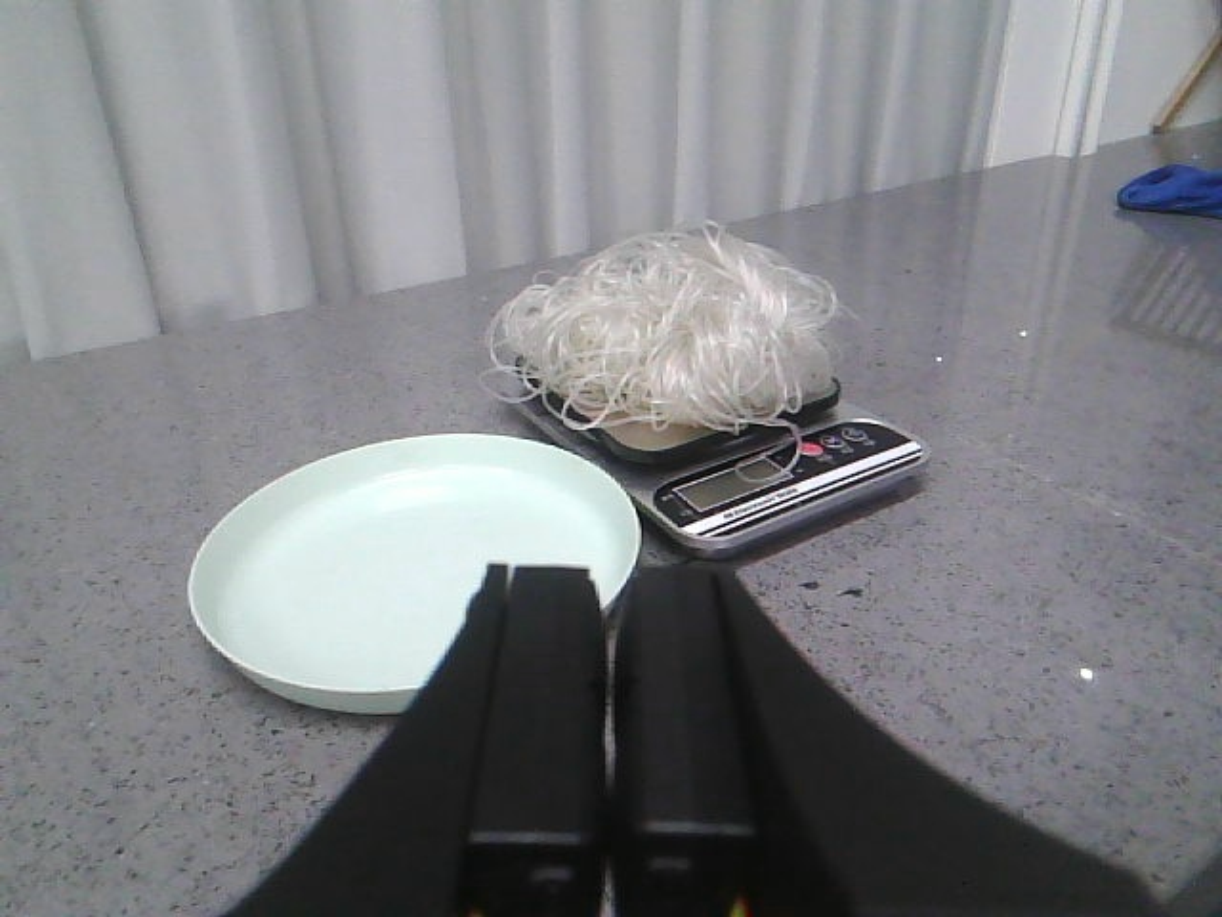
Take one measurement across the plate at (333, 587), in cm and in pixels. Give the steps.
Physical size ~ 17.6 cm
Edge pixels: (223, 653), (595, 466)
Apparent size = sqrt((595 - 223)**2 + (653 - 466)**2) = 416 px
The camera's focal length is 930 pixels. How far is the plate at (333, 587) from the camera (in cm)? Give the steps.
Depth = focal length * physical size / apparent size = 930 * 17.6 / 416 = 39.3 cm
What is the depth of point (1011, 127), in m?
1.102
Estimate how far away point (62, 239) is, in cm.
62.2
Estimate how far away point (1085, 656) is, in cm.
35.2
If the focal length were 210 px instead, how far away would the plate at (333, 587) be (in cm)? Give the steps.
Depth = focal length * physical size / apparent size = 210 * 17.6 / 416 = 8.9 cm
